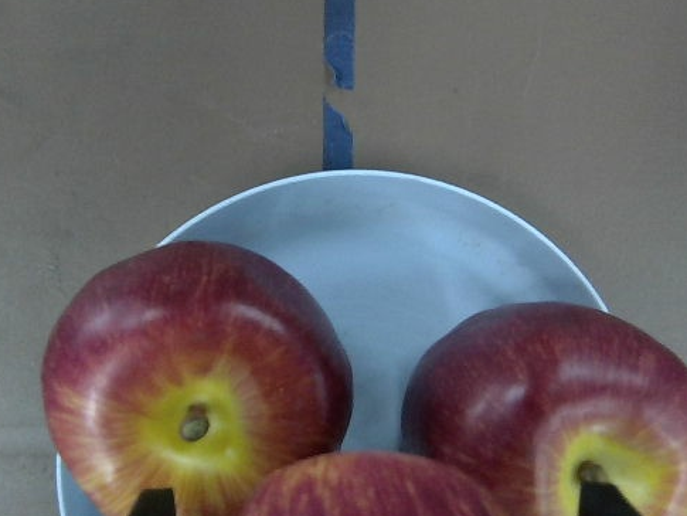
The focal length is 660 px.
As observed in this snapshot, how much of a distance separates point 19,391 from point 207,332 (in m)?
0.105

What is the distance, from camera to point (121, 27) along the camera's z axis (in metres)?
0.209

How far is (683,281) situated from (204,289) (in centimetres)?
16.7

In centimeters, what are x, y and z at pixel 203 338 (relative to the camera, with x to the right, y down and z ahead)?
(-3.1, 1.8, 14.5)

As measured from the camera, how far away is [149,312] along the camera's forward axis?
0.147m

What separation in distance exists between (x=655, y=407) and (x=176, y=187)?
151 millimetres

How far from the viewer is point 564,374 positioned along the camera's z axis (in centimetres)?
15.6

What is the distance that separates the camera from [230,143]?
0.701 ft

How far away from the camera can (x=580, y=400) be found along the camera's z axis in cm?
15.5

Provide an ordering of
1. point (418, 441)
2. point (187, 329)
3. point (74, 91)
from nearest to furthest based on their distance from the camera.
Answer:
point (187, 329) < point (418, 441) < point (74, 91)

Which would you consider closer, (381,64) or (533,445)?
(533,445)

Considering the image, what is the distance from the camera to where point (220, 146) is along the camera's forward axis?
0.213 meters

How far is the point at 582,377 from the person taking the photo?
0.156m

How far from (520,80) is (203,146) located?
10.7 centimetres

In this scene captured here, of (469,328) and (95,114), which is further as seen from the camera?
(95,114)

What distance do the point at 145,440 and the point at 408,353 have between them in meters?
0.097

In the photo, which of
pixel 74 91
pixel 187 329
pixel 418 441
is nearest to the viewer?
pixel 187 329

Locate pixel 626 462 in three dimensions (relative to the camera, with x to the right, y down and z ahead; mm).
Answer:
(67, 48, 157)

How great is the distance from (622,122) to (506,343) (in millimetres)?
104

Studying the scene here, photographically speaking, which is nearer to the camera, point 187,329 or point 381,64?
point 187,329

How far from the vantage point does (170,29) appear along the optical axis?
0.690 ft

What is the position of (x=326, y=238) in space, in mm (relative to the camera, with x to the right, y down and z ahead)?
(-5, -6, 209)

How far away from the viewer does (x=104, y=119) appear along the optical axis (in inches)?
8.27
